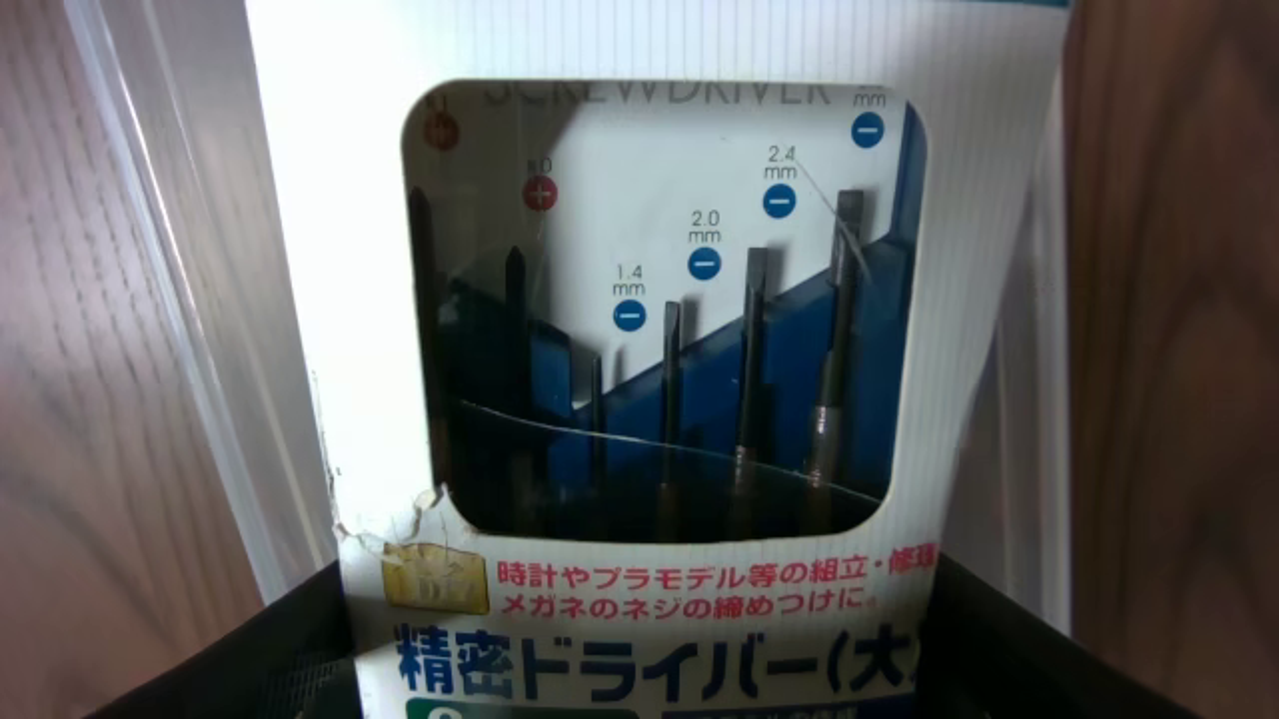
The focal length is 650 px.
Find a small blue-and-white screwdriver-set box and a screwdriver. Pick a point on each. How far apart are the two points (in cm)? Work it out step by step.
Small blue-and-white screwdriver-set box: pixel (650, 210), depth ≈ 7.5 cm
Screwdriver: pixel (850, 206), depth ≈ 7.1 cm
Difference across the image ≈ 2.2 cm
Depth difference = 7.5 - 7.1 = 0.4 cm
Distance = √(difference across the image² + depth difference²) = √(2.2² + 0.4²) = 2.2 cm
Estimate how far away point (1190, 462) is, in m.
0.26
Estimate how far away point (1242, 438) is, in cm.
25.7
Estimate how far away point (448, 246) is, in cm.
7.2
